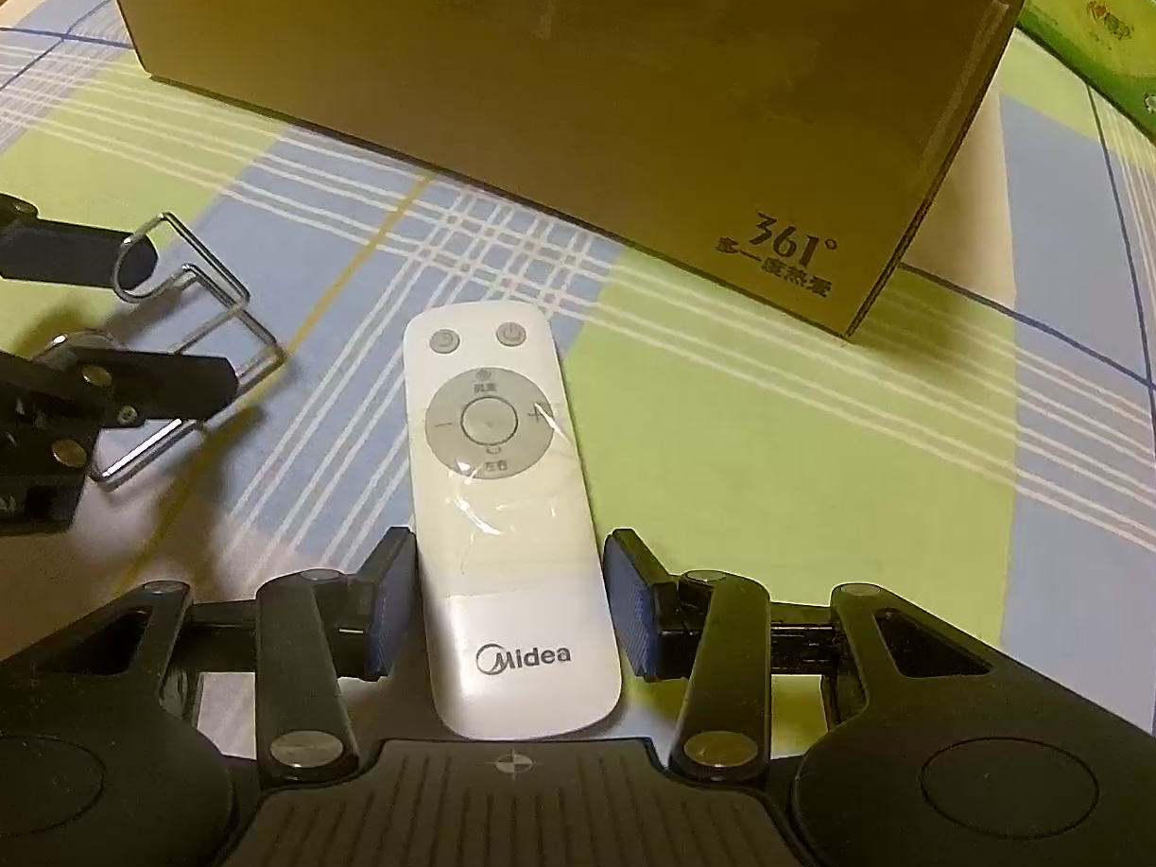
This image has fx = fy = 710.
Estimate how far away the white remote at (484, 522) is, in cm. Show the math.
Real span ~ 3.6 cm
Edge pixels: (417, 534), (588, 505)
Span in the image = sqrt((588 - 417)**2 + (534 - 505)**2) = 173 px
Depth = focal length * real span / span in the image = 710 * 3.6 / 173 = 14.8 cm
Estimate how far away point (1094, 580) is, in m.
0.157
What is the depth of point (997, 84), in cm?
30.3
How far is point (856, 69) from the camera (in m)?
0.137
